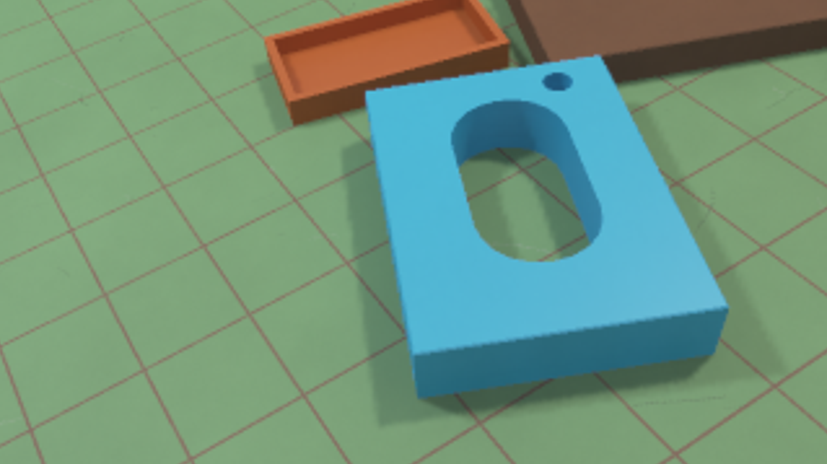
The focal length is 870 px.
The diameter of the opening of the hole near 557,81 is 1 centimeter.
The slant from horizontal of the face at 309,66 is 0°.
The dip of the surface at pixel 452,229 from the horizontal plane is 0°.
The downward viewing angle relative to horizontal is 47°.
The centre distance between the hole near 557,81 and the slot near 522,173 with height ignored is 5 centimeters.
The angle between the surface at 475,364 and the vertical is 0°.
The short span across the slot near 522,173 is 4 centimeters.
